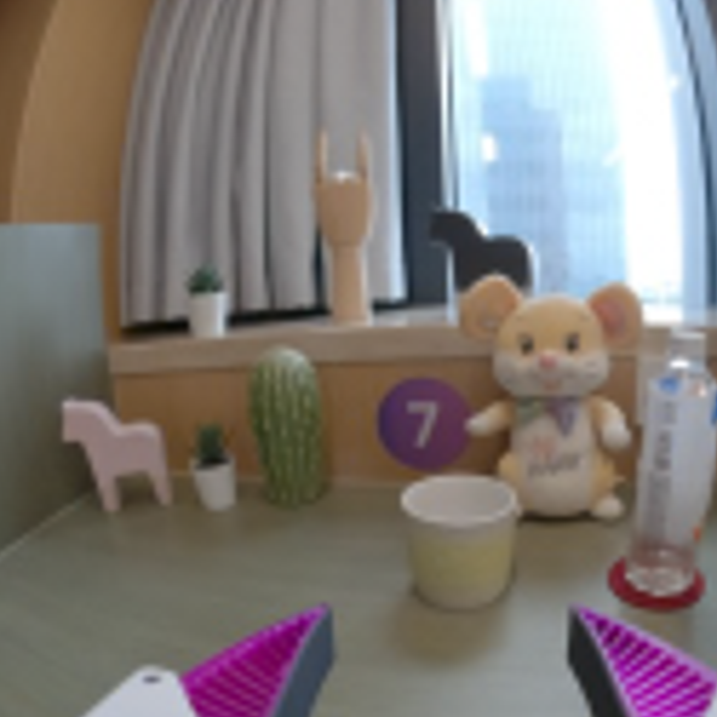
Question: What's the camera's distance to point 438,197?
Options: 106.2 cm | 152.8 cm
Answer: 106.2 cm

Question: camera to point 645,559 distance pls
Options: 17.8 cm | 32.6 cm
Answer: 32.6 cm

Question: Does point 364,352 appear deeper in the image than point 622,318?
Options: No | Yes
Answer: Yes

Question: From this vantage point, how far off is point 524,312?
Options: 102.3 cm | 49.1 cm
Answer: 49.1 cm

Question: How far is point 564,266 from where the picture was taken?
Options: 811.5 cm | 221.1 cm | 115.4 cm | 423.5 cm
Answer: 115.4 cm

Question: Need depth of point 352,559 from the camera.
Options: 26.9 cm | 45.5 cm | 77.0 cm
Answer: 45.5 cm

